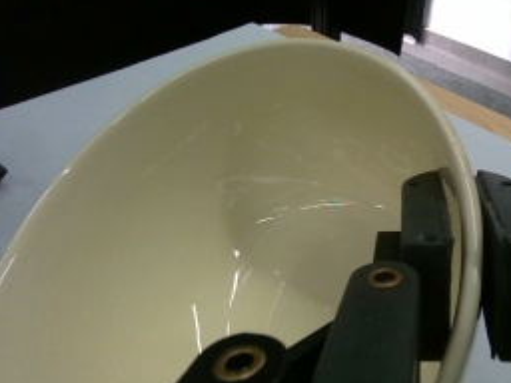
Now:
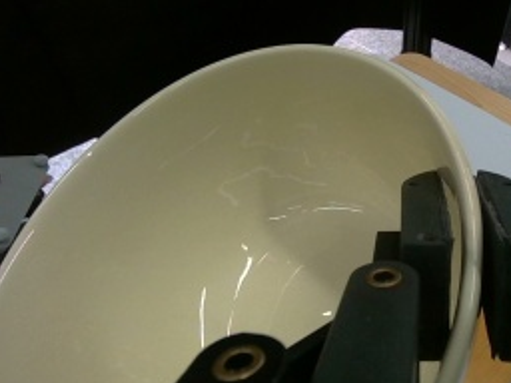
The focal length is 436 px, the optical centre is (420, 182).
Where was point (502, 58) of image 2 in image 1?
[412, 52]
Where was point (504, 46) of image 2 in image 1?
[413, 41]
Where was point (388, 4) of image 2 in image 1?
[293, 0]
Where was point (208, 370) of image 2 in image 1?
on the gripper
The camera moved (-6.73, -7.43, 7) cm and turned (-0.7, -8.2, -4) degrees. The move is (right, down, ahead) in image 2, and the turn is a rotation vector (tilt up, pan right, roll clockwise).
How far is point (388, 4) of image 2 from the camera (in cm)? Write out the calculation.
Same point in image 1: (293, 0)
Lens distortion: small
Without the rotation = (293, 0) rotated by (0.7, 8.2, 4) degrees = (371, -7)
Shift in x = 371 - 388 = -17 px
Pixels from centre = 371 - 420 = -49 px
Depth = (focal length × move right - pixels from centre × move ahead) / shift = (436 × (-6.73) - (-49) × 7) / (-17) = (-2934.28 - (-343)) / (-17) = -2591.28 / (-17) = 152.4 cm
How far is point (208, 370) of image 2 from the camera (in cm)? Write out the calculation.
Same point in image 1: it moves with the camera, so can't triangulate
Depth by eye ≈ 5.4 cm
